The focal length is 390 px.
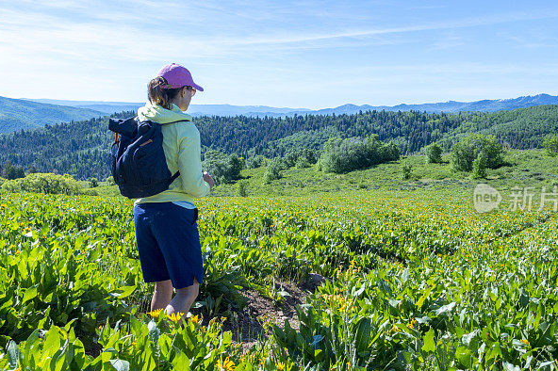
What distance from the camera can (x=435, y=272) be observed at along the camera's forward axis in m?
4.80

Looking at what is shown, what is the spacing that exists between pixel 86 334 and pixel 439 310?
9.75 feet

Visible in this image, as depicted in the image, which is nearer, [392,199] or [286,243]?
[286,243]

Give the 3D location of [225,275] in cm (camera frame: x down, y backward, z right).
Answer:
(99, -428, -58)

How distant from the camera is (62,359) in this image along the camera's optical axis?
1854 mm

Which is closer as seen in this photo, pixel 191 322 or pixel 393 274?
pixel 191 322

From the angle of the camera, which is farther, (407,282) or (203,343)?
(407,282)

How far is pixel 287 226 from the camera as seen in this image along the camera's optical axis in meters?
8.39

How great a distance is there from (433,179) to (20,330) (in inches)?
2666

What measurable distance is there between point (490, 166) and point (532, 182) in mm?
18717

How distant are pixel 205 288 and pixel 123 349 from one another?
76.4 inches

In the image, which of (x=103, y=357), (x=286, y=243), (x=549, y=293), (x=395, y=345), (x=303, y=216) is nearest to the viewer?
(x=103, y=357)

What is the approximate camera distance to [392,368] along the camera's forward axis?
8.47 feet

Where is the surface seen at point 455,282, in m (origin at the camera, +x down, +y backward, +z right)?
(1.10, -4.22, 1.99)

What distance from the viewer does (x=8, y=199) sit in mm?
9975

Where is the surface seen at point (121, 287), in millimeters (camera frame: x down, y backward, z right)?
(960, -3714, -1464)

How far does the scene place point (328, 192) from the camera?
57.2 metres

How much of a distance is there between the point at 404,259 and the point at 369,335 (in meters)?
5.48

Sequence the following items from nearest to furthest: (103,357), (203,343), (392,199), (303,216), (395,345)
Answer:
(103,357), (203,343), (395,345), (303,216), (392,199)

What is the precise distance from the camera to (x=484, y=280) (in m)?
4.66

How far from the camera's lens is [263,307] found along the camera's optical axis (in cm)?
449

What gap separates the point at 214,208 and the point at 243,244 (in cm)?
544

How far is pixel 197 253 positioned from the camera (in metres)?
3.14
